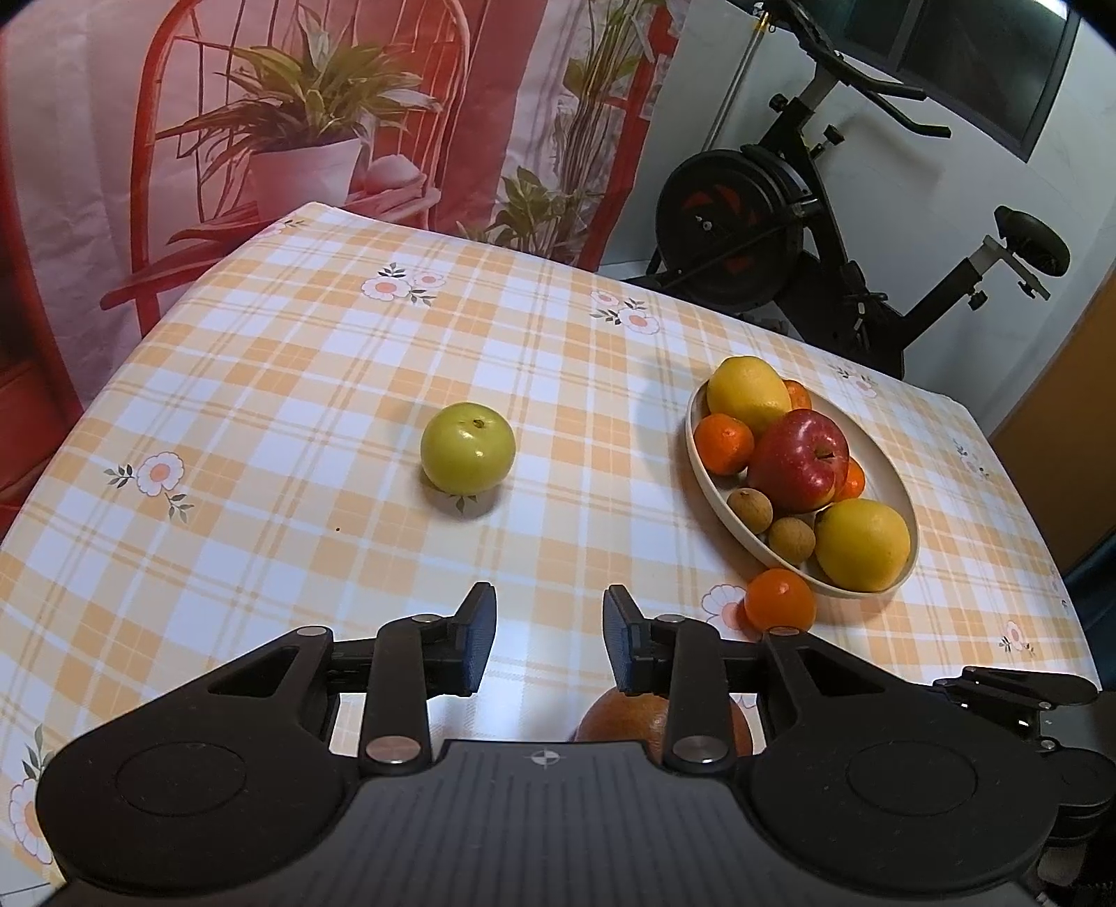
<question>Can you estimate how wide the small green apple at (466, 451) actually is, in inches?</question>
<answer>1.8 in.</answer>
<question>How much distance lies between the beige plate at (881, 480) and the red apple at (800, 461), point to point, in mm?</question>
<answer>144 mm.</answer>
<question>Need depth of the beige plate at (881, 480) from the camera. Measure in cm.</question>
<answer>35.1 cm.</answer>
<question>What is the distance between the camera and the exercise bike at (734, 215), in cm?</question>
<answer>122.2 cm.</answer>
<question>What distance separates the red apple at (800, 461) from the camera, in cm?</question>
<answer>27.2 cm.</answer>
